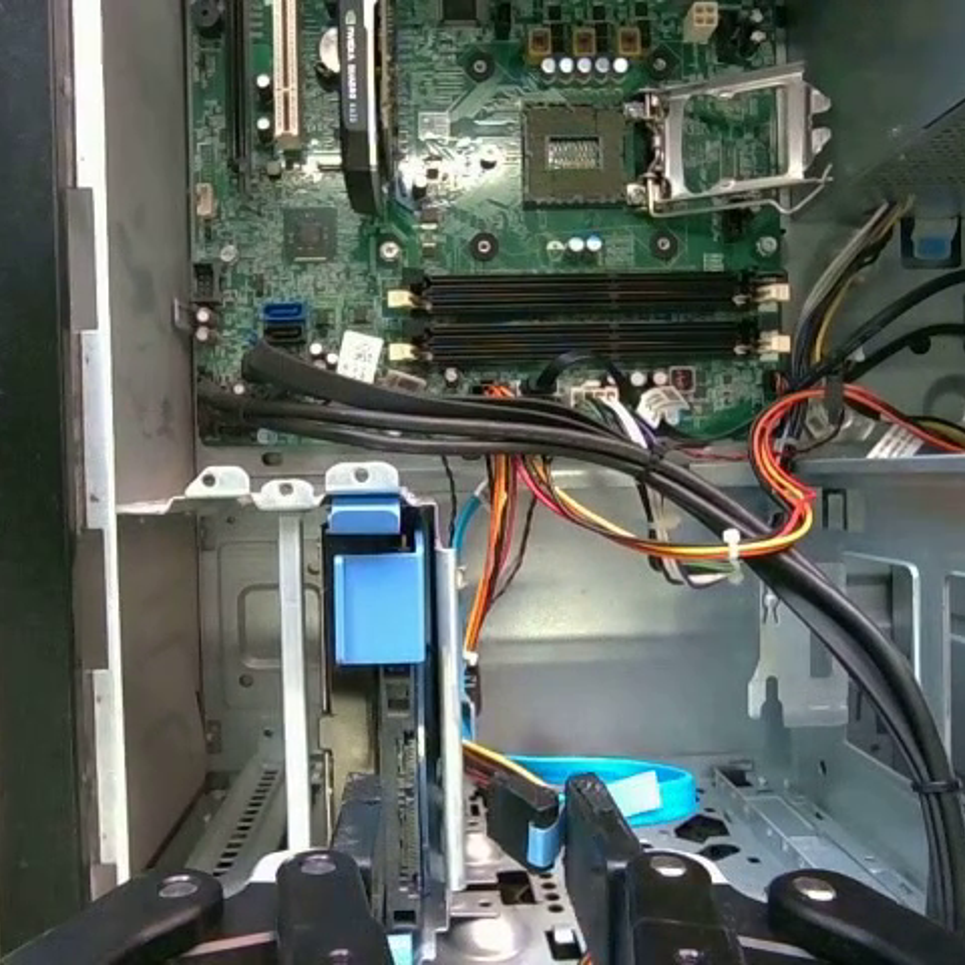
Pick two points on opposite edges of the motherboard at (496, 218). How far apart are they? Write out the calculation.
Physical size: about 24.3 cm
Endpoints: (194, 218), (779, 218)
Size in the image = 779 - 194 = 585 px
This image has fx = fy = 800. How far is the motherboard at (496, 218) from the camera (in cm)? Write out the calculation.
Distance = focal length * physical size / size in the image = 800 * 24.3 / 585 = 33.2 cm
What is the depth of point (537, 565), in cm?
35.0
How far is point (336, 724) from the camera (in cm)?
19.4
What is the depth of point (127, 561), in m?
0.26
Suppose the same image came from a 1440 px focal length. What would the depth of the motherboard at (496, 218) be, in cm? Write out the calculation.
Distance = focal length * physical size / size in the image = 1440 * 24.3 / 585 = 59.8 cm
